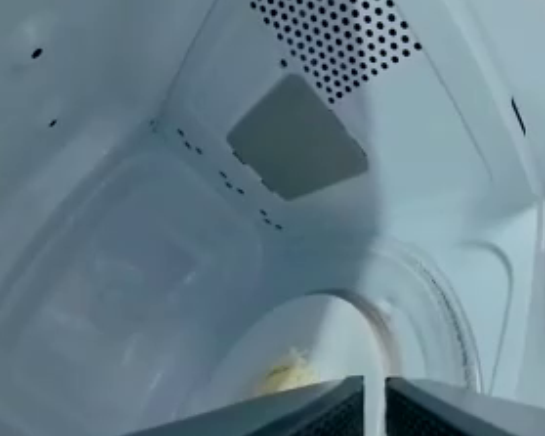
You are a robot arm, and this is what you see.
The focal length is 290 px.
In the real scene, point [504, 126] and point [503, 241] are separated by 58mm, point to point.
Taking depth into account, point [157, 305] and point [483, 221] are 266mm apart.
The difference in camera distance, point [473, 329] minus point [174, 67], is -102mm.
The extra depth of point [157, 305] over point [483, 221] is 137mm.
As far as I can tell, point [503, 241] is 114mm from the camera.
